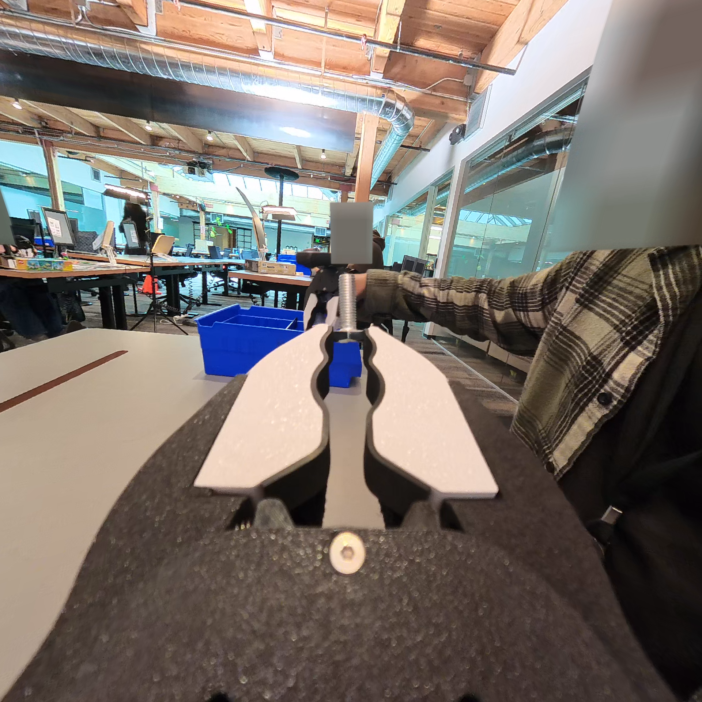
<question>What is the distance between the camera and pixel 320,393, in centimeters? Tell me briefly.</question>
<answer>The distance between the lens and pixel 320,393 is 9.4 cm.</answer>
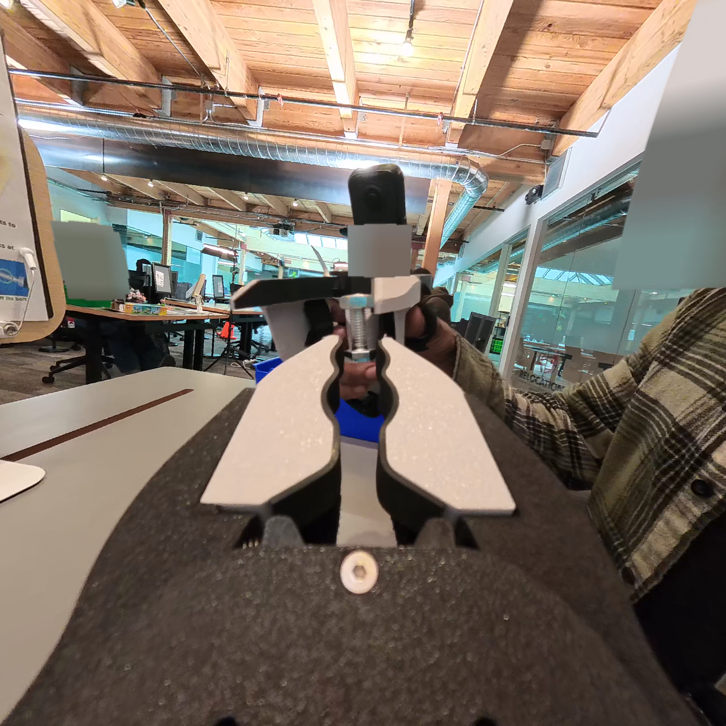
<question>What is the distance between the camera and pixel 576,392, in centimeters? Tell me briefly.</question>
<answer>The distance between the lens and pixel 576,392 is 40.3 cm.</answer>
